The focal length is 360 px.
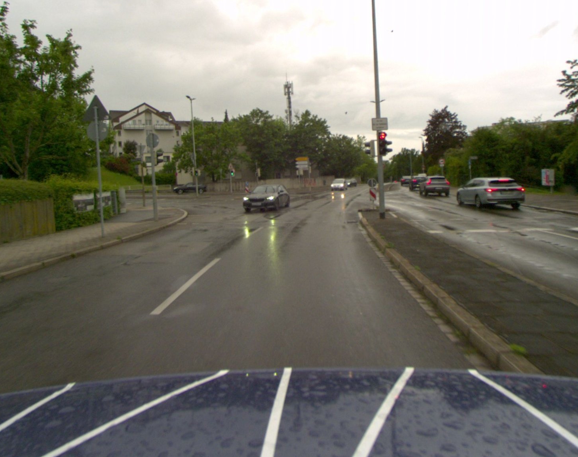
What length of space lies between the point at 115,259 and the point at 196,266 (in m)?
2.33

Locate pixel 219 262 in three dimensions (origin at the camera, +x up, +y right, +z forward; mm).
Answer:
(-708, -1481, 7818)

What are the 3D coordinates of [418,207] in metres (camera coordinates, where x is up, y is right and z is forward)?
(1.18, 7.00, 19.56)

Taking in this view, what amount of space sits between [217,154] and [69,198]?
139ft

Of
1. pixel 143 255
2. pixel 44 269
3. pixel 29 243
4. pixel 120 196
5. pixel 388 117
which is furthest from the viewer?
pixel 120 196

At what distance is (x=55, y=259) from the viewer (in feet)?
26.4

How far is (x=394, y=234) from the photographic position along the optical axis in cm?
1017

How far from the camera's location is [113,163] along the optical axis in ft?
232

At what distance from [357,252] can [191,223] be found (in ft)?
30.8

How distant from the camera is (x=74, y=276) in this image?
7.06 meters

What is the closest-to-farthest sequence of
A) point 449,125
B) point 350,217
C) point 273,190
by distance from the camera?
point 350,217 → point 273,190 → point 449,125

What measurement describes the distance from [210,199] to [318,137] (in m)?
33.5

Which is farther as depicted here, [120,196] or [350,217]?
[120,196]

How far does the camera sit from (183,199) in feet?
118

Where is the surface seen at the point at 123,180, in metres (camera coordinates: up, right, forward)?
(8.71, -29.80, 64.11)

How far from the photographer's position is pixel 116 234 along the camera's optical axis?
1200cm

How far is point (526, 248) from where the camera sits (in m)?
8.39

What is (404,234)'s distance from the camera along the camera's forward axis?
1002 centimetres

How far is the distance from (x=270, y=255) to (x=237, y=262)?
0.93 meters

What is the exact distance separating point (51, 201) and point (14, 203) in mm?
1704

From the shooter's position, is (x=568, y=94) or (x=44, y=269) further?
(x=568, y=94)

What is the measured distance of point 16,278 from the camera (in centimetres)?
651

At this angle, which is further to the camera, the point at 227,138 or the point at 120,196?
the point at 227,138
